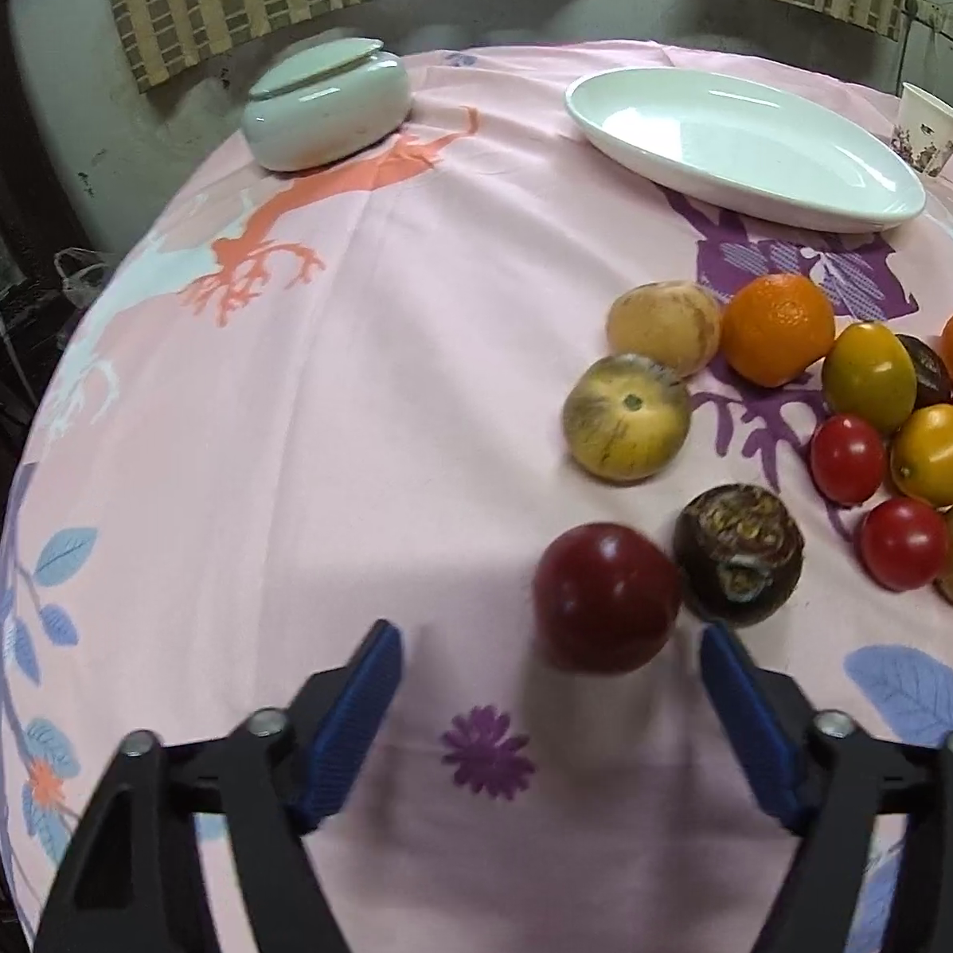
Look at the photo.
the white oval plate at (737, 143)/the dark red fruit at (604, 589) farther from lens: The white oval plate.
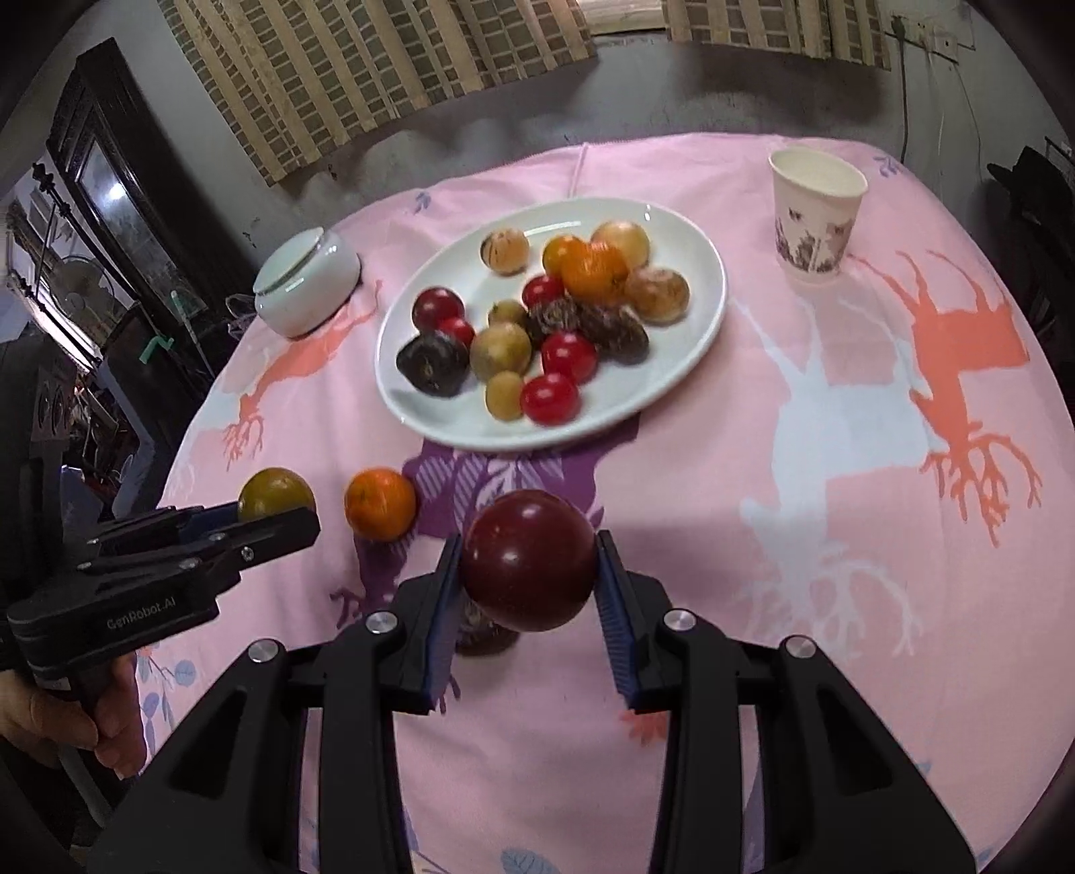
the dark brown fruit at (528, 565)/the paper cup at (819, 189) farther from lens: The paper cup.
